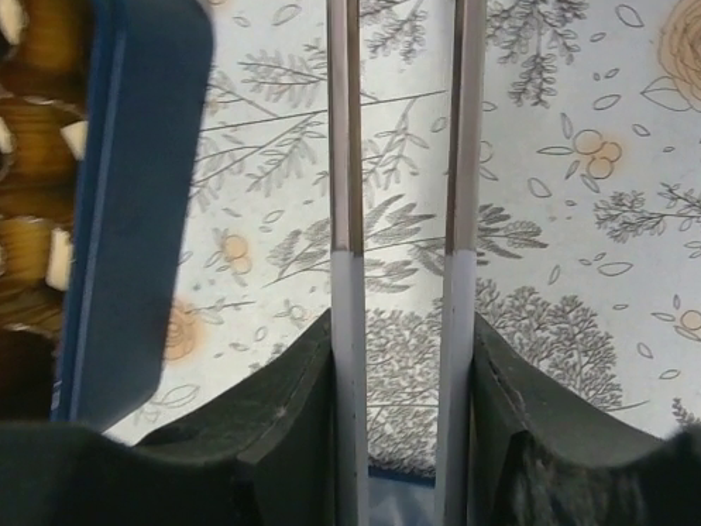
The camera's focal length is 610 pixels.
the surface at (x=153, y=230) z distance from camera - 238mm
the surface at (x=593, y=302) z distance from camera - 211mm
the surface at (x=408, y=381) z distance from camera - 241mm
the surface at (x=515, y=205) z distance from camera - 212mm
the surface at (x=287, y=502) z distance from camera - 74mm
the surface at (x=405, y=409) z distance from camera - 244mm
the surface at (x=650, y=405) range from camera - 212mm
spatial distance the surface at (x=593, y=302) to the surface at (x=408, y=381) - 77mm
